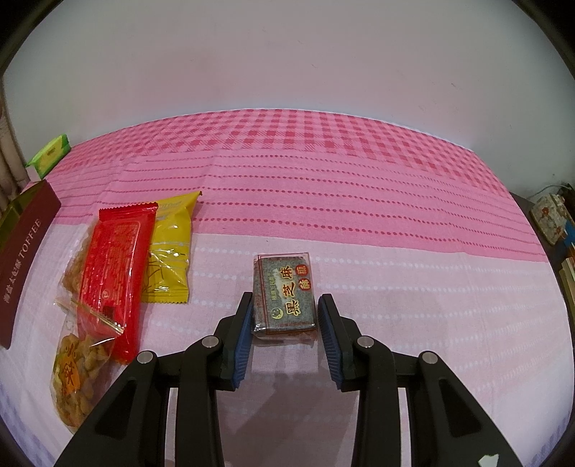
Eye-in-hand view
Of the pair the spot at column 325, row 410 and the tabletop at column 413, row 287, the one farther out is the tabletop at column 413, row 287.
The distance from the spot at column 473, row 286 to the tabletop at column 413, row 287 is 6.8 cm.
Of the sesame bar at column 285, row 295 and the spot at column 334, row 348, the shallower in depth is the spot at column 334, row 348.
From where the picture was taken, the spot at column 473, row 286 is about 13.3 cm away.
Along the camera's viewing axis, the spot at column 160, row 121 is 34.3 cm out.
